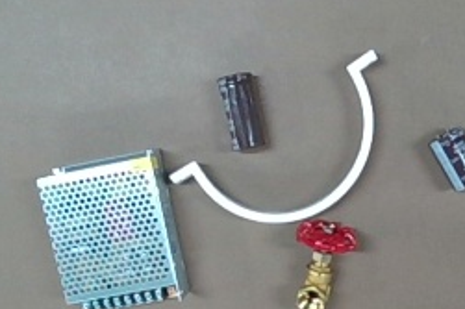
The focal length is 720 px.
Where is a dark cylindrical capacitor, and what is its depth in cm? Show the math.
Position in the image: (241, 113)
Edge pixels: (236, 75), (251, 151)
Apparent size = √((251 - 236)² + (151 - 75)²) = 77 px
Physical size ≈ 6.3 cm
Distance from the camera = focal length · physical size / apparent size = 720 · 6.3 / 77 = 58.9 cm
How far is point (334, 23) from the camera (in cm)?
59.7
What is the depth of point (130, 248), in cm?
60.0
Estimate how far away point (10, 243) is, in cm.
64.1
